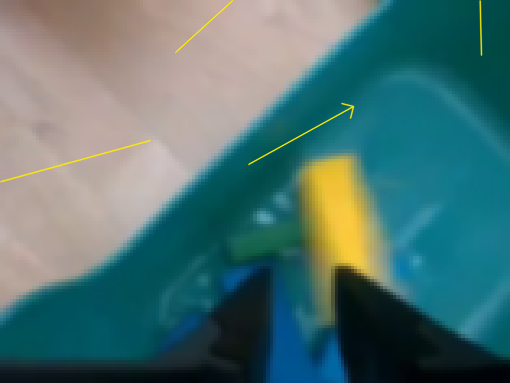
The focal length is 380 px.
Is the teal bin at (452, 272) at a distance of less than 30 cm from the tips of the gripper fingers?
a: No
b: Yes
b

